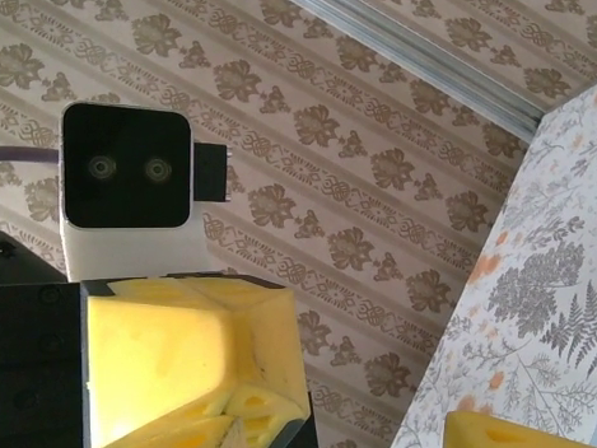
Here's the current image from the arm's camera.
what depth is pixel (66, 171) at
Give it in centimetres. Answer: 17.0 centimetres
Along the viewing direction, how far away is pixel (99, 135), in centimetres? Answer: 17.2 centimetres
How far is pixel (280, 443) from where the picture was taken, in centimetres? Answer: 12.8 centimetres
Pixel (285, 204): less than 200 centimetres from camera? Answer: Yes
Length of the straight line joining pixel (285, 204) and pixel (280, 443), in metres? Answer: 0.628 metres
